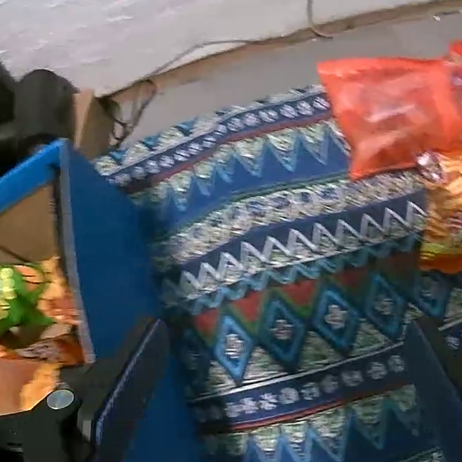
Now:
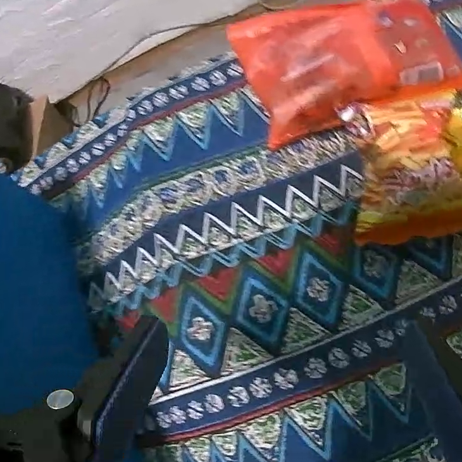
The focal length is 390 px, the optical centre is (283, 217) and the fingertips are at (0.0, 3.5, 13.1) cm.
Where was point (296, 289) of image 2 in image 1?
[365, 303]
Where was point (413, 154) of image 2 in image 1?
out of view
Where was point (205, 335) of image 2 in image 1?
[286, 335]
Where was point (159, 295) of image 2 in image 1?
[242, 297]
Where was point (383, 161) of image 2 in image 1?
[450, 204]
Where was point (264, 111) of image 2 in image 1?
[345, 144]
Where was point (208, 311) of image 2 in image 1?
[290, 314]
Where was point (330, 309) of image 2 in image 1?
[392, 322]
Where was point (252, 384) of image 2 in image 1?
[323, 380]
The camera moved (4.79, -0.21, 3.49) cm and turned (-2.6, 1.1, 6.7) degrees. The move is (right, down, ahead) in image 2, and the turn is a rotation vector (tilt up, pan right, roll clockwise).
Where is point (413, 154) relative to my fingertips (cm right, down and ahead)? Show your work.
Same point in image 1: out of view, so can't triangulate
Depth by eye ≈ 19.2 cm
Right of the camera ≈ 6.7 cm
Down from the camera ≈ -3.3 cm
From the fingertips = (right, down, depth) - fingertips = (6.7, -3.3, 19.2) - (0.0, 3.5, 13.1) = (6.7, -6.8, 6.1) cm
Between the fingers? no
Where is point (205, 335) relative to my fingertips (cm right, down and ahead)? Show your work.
Same point in image 1: (286, 335)
Lens distortion: small
Without the rotation = (286, 335) rotated by (2.6, -1.1, -6.7) degrees = (291, 315)
Shift in x = 291 - 205 = 86 px
Pixels from centre = 291 - 283 = 8 px
Depth = (focal length × move right - pixels from centre × move ahead) / shift = (390 × 4.79 - 8 × 3.49) / 86 = (1868.1 - 27.92) / 86 = 1840.18 / 86 = 21.4 cm
Right of the camera ≈ -4.5 cm
Down from the camera ≈ 6.7 cm
From the fingertips = (right, down, depth) - fingertips = (-4.5, 6.7, 21.4) - (0.0, 3.5, 13.1) = (-4.5, 3.2, 8.3) cm
Between the fingers? no
